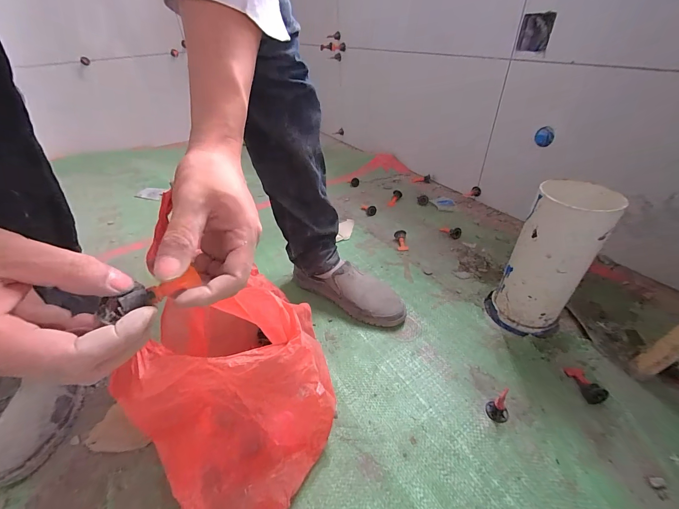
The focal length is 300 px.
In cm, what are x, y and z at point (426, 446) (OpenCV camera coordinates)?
(12.7, 27.9, 44.2)

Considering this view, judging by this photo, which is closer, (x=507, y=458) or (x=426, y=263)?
(x=507, y=458)

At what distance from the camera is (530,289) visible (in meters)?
0.525

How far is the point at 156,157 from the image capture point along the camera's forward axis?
1.530 meters

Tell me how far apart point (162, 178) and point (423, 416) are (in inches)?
62.66

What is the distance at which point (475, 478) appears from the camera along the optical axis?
1.339 feet

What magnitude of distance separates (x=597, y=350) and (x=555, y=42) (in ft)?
2.332

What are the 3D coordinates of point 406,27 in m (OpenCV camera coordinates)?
(0.257, -0.865, 1.154)

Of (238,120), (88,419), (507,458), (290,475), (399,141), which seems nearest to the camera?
(238,120)

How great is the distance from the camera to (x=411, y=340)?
588 millimetres

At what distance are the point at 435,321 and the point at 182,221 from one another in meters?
0.517

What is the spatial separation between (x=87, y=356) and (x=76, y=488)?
15.43 inches

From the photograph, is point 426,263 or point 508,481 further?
point 426,263

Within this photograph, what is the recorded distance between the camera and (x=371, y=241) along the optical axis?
33.65 inches

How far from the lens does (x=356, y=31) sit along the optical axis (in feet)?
4.108

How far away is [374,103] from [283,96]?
0.993 metres

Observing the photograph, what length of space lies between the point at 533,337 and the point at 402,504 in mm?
373

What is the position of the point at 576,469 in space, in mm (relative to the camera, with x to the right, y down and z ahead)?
(324, 292, 414)

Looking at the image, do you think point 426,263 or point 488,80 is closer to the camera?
point 426,263

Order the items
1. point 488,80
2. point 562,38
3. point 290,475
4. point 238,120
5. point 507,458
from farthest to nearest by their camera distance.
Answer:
point 488,80, point 562,38, point 507,458, point 290,475, point 238,120

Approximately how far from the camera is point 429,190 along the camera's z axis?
42.51 inches

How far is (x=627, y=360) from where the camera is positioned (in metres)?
0.524

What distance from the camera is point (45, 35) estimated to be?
4.262ft
